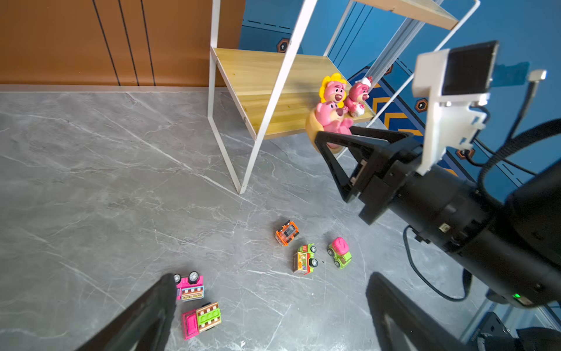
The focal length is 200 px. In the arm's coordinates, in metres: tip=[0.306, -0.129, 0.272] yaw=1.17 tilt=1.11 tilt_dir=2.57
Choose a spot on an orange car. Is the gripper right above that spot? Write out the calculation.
Orange car: pixel (287, 233)
Going straight down, the gripper lands at: (218, 310)
Offset right in the image ≈ 0.109 m
Offset up in the image ≈ 0.111 m
Image right, in the arm's axes = (cos(yaw), sin(yaw)) = (cos(1.17), sin(1.17)) = (0.390, 0.921)
Image up, in the arm's axes = (-sin(yaw), cos(yaw)) = (-0.921, 0.390)
Move = offset right * image right + offset up * image up = 0.109 * (0.390, 0.921) + 0.111 * (-0.921, 0.390) = (-0.060, 0.144) m
Target = tip + move = (0.306, -0.129) + (-0.060, 0.144) = (0.246, 0.015) m
Length of the move = sqrt((-0.060)^2 + 0.144^2) = 0.156 m
Lined up (within 0.02 m)? 0.156 >= 0.02, so no
